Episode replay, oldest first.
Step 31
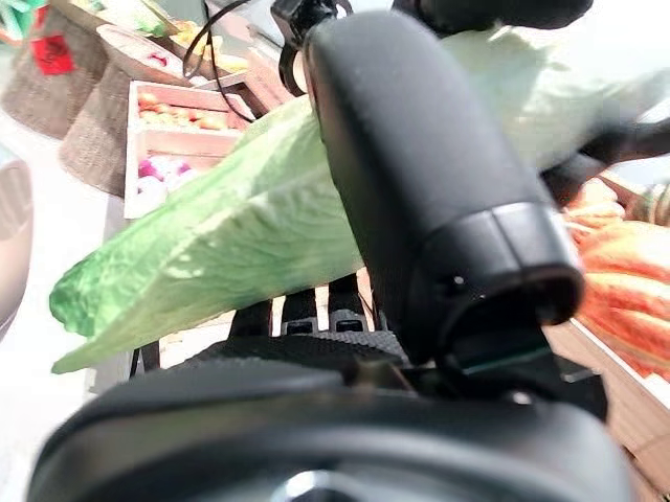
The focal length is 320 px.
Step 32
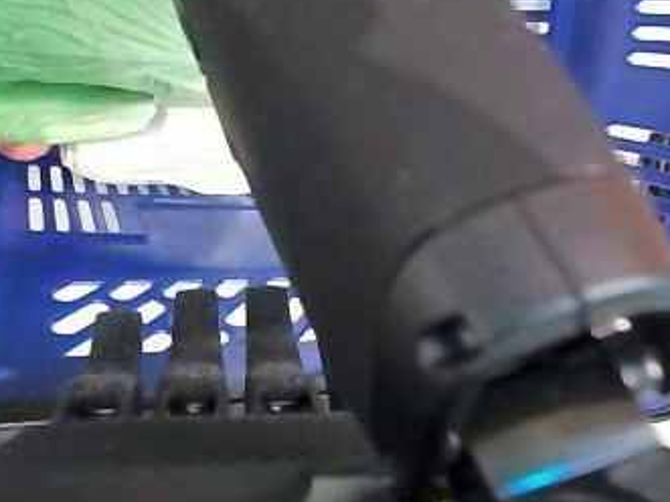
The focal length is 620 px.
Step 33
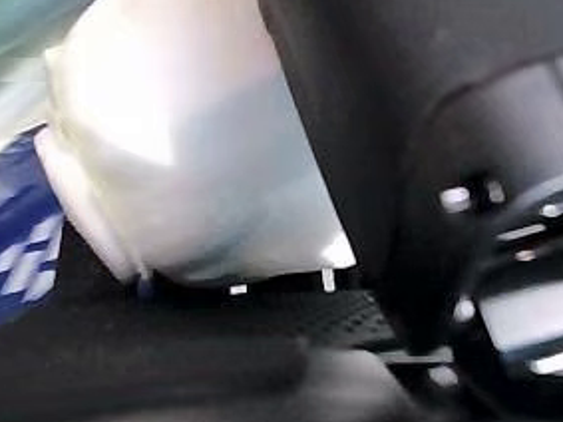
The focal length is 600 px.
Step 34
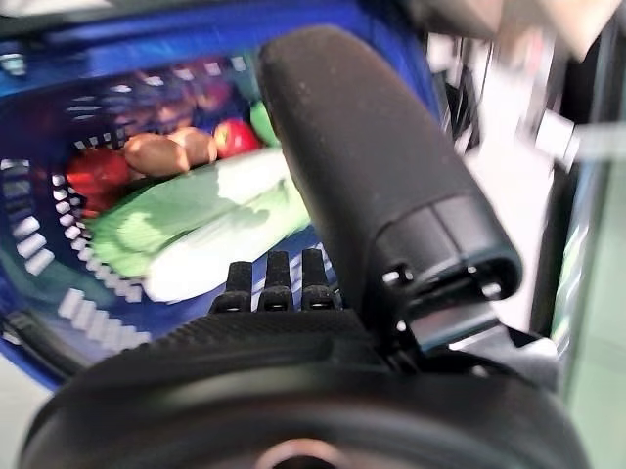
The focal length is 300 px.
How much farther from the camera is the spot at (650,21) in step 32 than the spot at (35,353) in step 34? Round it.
16 cm.

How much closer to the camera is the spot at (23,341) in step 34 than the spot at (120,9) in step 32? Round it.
10 cm.

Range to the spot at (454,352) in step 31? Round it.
Roughly 6 cm.

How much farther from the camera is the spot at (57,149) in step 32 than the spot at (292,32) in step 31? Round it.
13 cm.

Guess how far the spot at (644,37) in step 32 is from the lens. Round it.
Roughly 35 cm.

